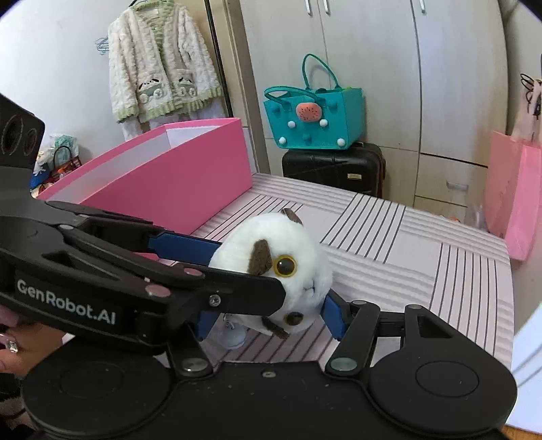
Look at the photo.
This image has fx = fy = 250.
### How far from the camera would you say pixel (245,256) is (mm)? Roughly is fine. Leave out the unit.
119

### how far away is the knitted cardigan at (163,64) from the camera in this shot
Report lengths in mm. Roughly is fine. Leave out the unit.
934

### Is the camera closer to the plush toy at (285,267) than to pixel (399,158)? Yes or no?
Yes

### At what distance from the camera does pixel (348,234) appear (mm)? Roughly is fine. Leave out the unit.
264

